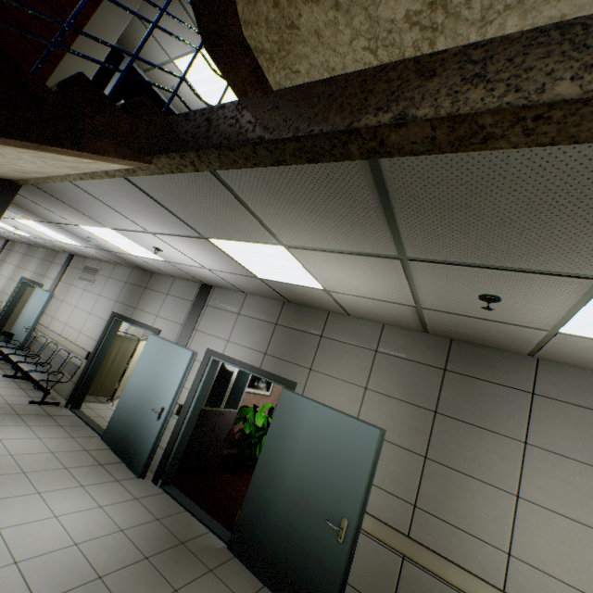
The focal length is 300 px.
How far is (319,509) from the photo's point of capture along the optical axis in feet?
10.9

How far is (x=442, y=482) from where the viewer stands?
10.1ft

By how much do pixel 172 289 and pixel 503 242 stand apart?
5934mm

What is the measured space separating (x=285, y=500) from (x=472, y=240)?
3536 millimetres

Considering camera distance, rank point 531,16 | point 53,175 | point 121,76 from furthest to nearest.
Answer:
point 53,175 → point 121,76 → point 531,16

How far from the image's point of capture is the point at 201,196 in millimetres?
2189

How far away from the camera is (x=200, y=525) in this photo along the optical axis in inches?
157

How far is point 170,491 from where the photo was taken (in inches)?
177

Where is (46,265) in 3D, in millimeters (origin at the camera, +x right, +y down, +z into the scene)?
(-7974, -991, 9469)

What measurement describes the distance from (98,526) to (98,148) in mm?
3991

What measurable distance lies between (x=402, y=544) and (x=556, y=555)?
1.28m

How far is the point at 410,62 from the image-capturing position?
1.05 meters

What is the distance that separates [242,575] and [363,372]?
106 inches

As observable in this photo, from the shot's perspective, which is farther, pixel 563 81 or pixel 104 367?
pixel 104 367

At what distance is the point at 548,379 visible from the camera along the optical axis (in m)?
2.99

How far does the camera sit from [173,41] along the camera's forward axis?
5059mm

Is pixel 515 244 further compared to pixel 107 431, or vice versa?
pixel 107 431

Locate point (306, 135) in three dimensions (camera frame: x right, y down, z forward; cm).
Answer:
(4, -63, 116)

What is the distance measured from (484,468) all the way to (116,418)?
5.71 metres

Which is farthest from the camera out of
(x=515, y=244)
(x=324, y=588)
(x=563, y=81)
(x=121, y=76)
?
(x=324, y=588)

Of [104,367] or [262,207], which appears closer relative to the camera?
[262,207]

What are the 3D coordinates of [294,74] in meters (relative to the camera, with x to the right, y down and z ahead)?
(-0.01, -0.95, 1.27)

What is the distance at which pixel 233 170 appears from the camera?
1.72 m
